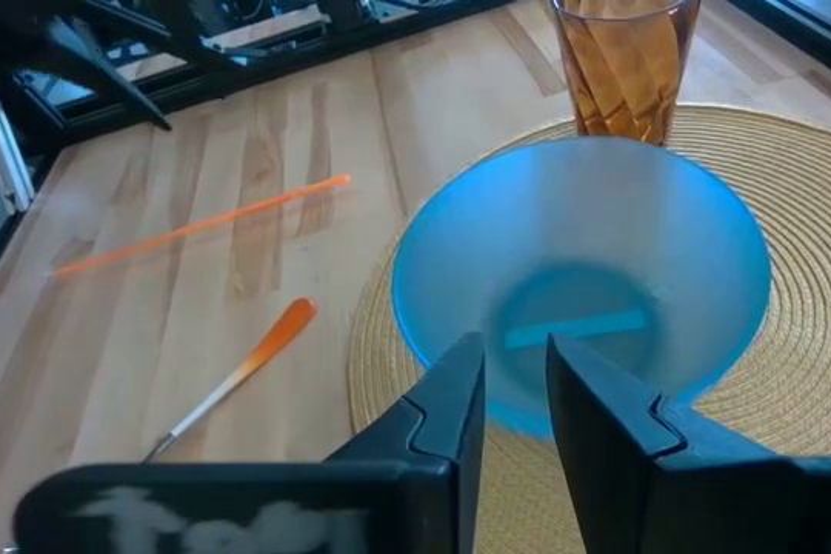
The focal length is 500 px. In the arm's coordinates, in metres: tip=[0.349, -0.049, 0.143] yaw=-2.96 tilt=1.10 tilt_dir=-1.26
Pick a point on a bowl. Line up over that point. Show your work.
Bowl: pixel (580, 293)
Where the gripper would land: (586, 538)
Error right in the picture ≈ 0.014 m
Error up in the picture ≈ 0.134 m
Picture right, in the arm's axes = (cos(yaw), sin(yaw)) = (cos(-2.96), sin(-2.96)) = (-0.984, -0.181)
Picture up, in the arm's axes = (-sin(yaw), cos(yaw)) = (0.181, -0.984)
Move = error right × picture right + error up × picture up = 0.014 × (-0.984, -0.181) + 0.134 × (0.181, -0.984) = (0.010, -0.134) m
Goal = tip + move = (0.349, -0.049) + (0.010, -0.134) = (0.359, -0.183) m
Distance to move = √(0.010² + (-0.134)²) = 0.134 m
Lined up to begin with (within 0.02 m)? 0.134 ≥ 0.02, so no
